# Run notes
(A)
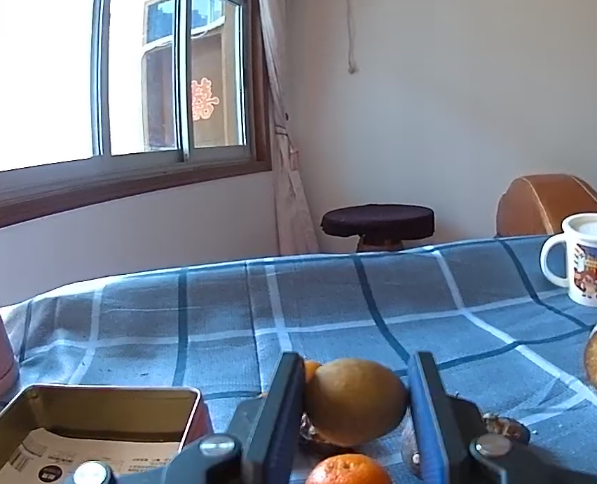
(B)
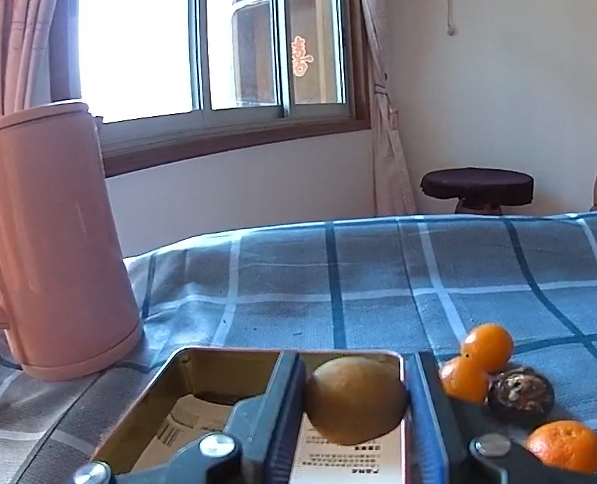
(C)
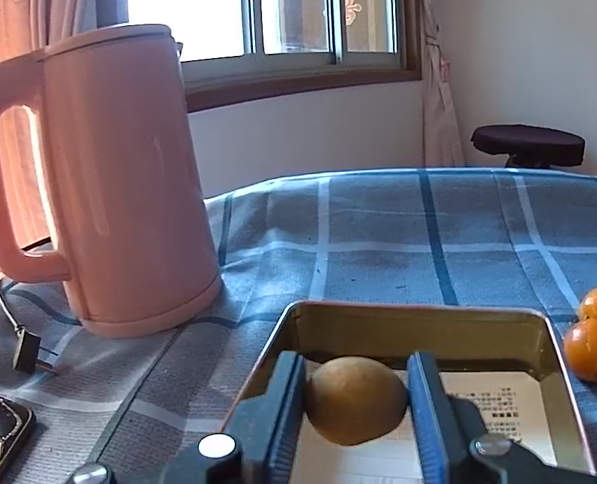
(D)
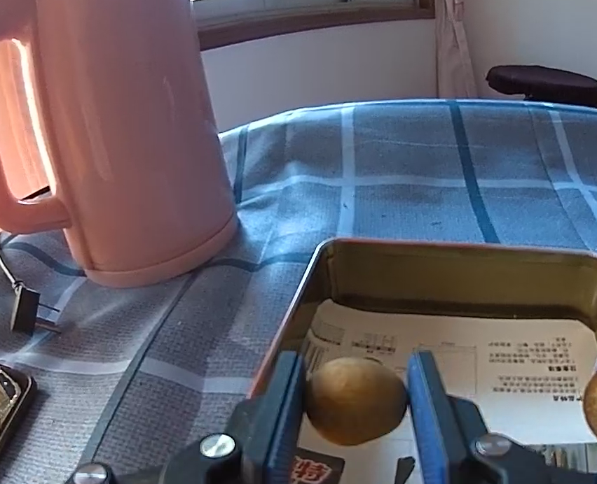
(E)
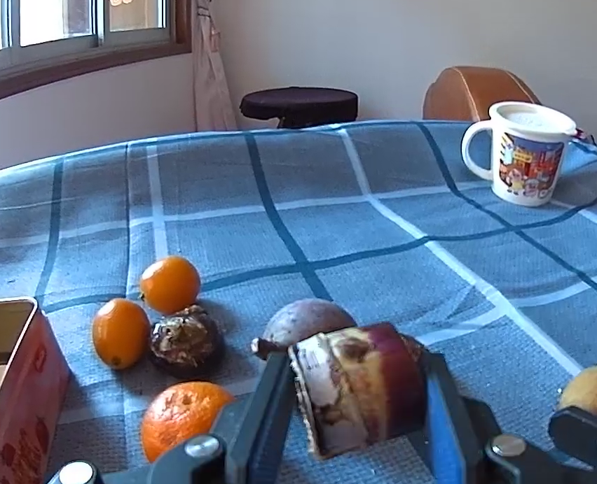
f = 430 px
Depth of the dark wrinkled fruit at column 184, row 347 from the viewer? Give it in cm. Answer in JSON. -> {"value_cm": 21}
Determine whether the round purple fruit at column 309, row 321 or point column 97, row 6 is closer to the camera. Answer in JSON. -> {"value": "round purple fruit at column 309, row 321"}
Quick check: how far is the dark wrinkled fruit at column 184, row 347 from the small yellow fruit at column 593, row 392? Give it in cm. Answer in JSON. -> {"value_cm": 19}
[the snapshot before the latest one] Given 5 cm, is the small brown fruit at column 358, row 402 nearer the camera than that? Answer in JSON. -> {"value": false}
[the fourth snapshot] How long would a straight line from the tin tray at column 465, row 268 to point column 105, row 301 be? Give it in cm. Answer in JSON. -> {"value_cm": 23}
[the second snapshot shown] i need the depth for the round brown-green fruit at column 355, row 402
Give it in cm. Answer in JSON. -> {"value_cm": 10}
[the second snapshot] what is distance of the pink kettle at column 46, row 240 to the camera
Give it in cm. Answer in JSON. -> {"value_cm": 31}
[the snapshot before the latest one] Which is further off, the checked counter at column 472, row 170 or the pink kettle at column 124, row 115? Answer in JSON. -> {"value": "checked counter"}
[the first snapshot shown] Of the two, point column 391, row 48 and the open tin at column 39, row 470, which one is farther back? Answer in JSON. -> {"value": "point column 391, row 48"}
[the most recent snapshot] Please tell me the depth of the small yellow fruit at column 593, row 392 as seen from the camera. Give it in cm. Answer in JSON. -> {"value_cm": 11}
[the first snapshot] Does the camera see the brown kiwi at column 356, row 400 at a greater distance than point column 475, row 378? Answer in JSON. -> {"value": false}
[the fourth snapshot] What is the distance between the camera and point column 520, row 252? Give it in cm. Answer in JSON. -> {"value_cm": 19}
